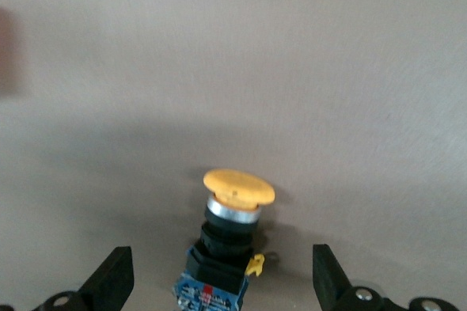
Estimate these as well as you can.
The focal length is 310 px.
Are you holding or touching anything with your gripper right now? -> No, the gripper looks empty.
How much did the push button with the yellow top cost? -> Can't tell from the photo.
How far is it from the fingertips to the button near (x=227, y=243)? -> About 8 millimetres straight-line.
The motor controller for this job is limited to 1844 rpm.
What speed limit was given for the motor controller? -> The motor controller is limited to 1844 rpm.
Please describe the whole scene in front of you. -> A push button with a round yellow top, a silver ring and a black and blue body lies on a plain greyish surface. Two black gripper fingers reach in from the bottom corners, one on either side of it. There is a blurry brownish patch at the upper left edge.
